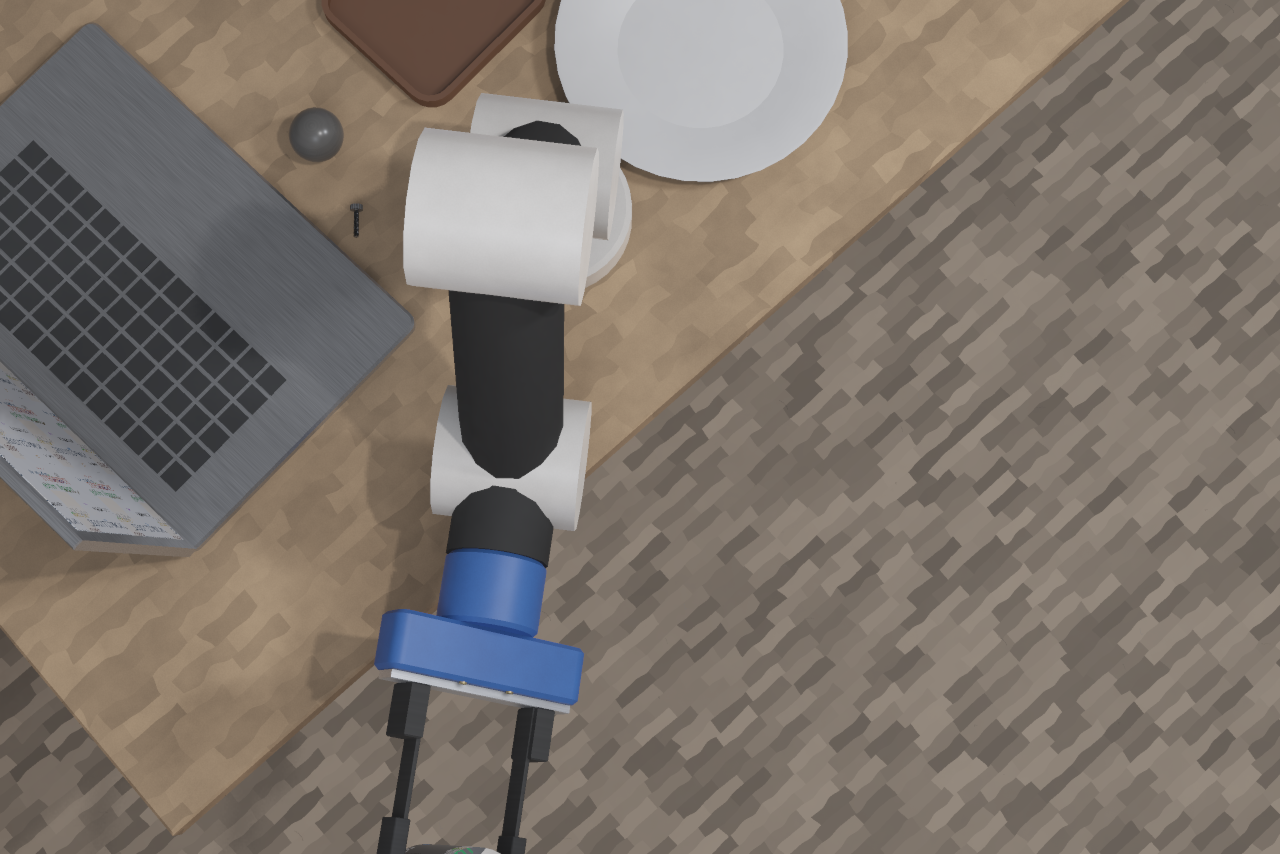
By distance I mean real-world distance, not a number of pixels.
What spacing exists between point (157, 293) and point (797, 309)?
1.050m

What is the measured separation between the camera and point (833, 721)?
2.140m

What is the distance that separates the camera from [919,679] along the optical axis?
2.149 metres

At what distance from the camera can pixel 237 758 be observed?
1282 millimetres

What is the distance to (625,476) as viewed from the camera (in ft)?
7.193

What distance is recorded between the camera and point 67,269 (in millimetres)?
1332

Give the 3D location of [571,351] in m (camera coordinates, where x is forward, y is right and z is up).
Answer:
(1.335, -0.050, 0.055)

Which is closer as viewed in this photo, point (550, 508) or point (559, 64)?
point (550, 508)

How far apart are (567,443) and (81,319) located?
0.393 m

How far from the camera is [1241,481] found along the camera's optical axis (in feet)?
7.190

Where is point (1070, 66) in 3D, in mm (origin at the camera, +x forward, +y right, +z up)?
(2286, 535, 448)

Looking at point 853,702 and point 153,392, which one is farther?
point 853,702

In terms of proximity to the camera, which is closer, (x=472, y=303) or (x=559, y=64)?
(x=472, y=303)

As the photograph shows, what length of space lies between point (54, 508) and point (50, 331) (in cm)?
26.3

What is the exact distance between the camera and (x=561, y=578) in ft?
7.120

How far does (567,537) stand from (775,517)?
248 millimetres

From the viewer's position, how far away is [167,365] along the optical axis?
1319 millimetres
